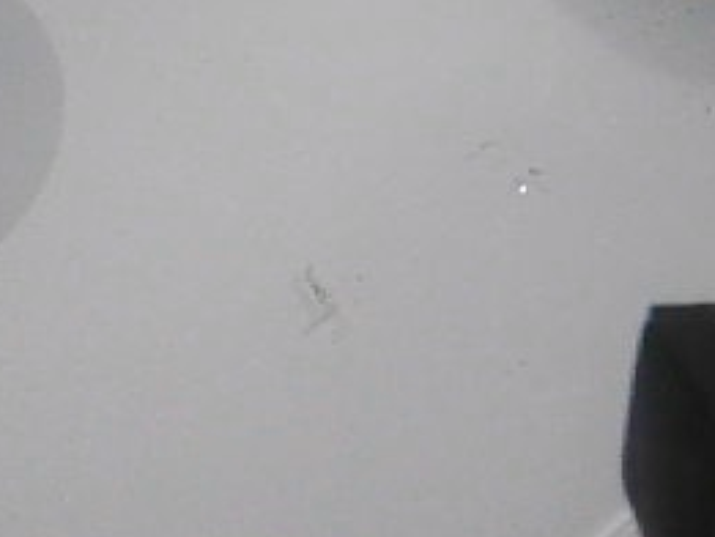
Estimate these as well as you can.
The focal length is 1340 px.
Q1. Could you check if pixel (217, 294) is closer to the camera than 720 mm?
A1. Yep

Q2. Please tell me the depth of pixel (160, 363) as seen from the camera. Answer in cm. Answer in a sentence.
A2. Along the camera's viewing axis, pixel (160, 363) is 37 cm out.

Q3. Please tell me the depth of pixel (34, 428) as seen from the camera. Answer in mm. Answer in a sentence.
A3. The distance between the lens and pixel (34, 428) is 356 mm.

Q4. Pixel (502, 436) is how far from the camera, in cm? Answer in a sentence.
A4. The estimated depth of pixel (502, 436) from the camera is 36 cm.

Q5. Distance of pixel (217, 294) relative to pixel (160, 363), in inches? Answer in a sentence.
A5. Pixel (160, 363) and pixel (217, 294) sit about 1 in from each other.

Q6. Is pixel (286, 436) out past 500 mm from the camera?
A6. Nope

